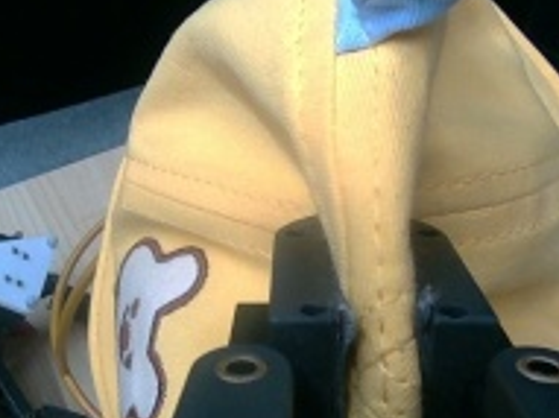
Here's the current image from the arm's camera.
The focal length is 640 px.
1. How far is the spot at pixel <414, 317> from where the picture was taken? [inches]
3.3 inches
2. Which one's nearer, the spot at pixel <33, 299> or the cap located at <490, 168>?
The cap located at <490, 168>
3. Taking depth into account, what's the distance between the cap located at <490, 168> and the spot at pixel <311, 282>? [inches]
1.9 inches
